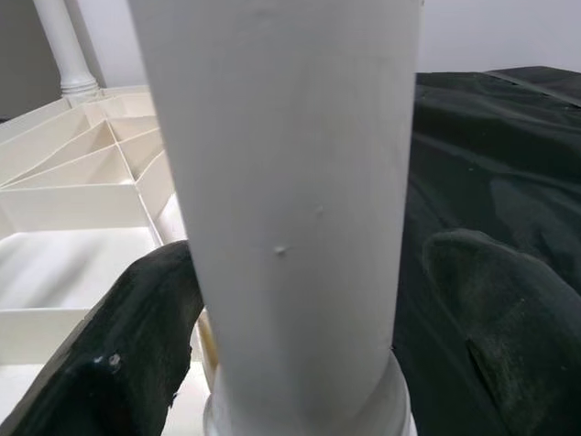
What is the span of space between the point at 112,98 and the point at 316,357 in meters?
0.493

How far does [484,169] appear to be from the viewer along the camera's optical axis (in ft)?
0.948

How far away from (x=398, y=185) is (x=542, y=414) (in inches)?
1.72

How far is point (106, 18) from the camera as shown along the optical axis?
1.399ft

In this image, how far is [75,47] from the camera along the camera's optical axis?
436mm

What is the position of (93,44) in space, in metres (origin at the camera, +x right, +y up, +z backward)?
(-0.238, 0.209, -0.437)

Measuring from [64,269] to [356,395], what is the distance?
213 millimetres

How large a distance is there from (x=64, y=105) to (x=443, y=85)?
1.604ft

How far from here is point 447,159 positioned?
1.017 feet

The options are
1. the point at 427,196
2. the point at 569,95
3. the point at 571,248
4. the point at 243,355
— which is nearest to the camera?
the point at 243,355

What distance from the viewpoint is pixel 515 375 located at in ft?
0.214

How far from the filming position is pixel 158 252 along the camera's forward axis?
7.9cm

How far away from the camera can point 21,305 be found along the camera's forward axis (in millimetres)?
195

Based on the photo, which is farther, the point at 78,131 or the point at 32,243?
the point at 78,131

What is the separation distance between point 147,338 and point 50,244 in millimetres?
226

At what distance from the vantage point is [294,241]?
2.16 inches

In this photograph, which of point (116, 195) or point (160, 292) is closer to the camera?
point (160, 292)

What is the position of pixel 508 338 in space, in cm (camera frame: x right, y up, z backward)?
(4.0, -2.2, -6.7)

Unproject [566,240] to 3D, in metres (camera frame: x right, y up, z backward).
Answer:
(0.152, -0.012, -0.203)

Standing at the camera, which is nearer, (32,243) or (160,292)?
(160,292)

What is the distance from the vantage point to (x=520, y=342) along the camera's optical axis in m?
0.065

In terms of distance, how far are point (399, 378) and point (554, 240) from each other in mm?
176

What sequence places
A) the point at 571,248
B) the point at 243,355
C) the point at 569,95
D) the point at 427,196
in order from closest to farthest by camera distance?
the point at 243,355
the point at 571,248
the point at 427,196
the point at 569,95
